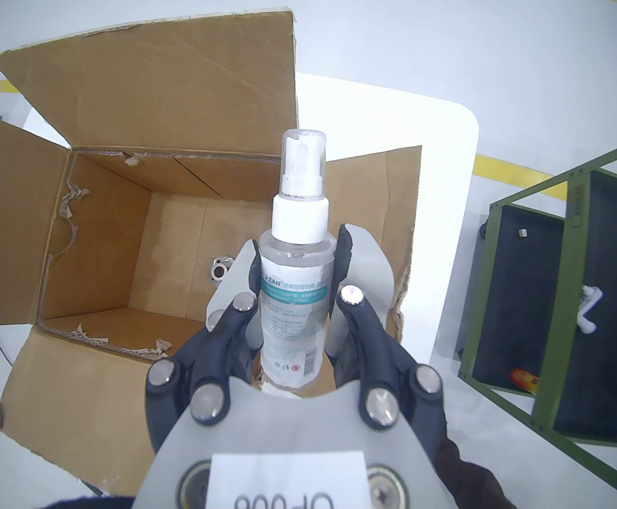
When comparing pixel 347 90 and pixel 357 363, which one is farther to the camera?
pixel 347 90

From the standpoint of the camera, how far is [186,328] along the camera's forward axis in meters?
0.36

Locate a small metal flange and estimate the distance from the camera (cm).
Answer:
(219,268), 40.0 cm

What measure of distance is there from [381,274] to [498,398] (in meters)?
0.84

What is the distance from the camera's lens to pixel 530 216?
816 mm

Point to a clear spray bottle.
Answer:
[294, 270]

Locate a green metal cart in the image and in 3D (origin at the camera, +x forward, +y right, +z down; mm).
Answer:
(543,299), at (784, 924, 195)

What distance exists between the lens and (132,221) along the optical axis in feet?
1.31

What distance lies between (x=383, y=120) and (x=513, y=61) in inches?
50.48

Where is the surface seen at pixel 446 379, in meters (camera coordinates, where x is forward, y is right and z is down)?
(0.888, 0.599, 0.536)

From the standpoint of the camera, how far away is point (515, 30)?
3.294 ft

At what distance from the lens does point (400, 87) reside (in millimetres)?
1039

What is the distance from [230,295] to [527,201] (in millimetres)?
1343

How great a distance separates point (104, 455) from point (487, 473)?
0.92 m

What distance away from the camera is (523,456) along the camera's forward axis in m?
0.82

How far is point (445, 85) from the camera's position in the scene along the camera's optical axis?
1017 mm

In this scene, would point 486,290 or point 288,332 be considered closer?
point 288,332

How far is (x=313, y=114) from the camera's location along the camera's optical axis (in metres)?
0.42

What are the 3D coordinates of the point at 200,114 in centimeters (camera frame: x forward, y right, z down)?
(21.3, -9.2, -12.4)

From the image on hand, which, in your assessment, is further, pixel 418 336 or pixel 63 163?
pixel 418 336
